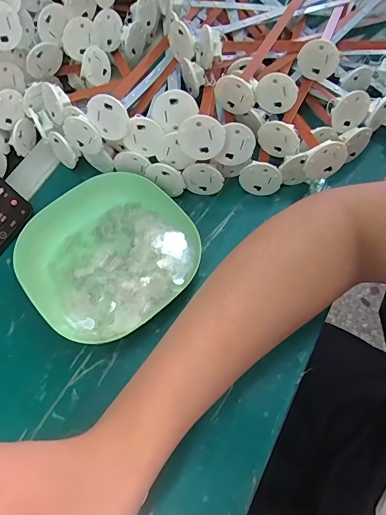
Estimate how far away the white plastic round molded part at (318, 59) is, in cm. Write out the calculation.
Edges: (296, 59), (340, 59)
Real size ≈ 4.4 cm
Size in pixels = 340 − 296 = 44 px
Focal length ≈ 400 px
Distance = focal length × real size / size in pixels = 400 × 4.4 / 44 = 40.0 cm
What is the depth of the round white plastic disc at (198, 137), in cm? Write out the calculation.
Edges: (177, 136), (225, 136)
Real size ≈ 4.0 cm
Size in pixels = 225 − 177 = 48 px
Distance = focal length × real size / size in pixels = 400 × 4.0 / 48 = 33.3 cm
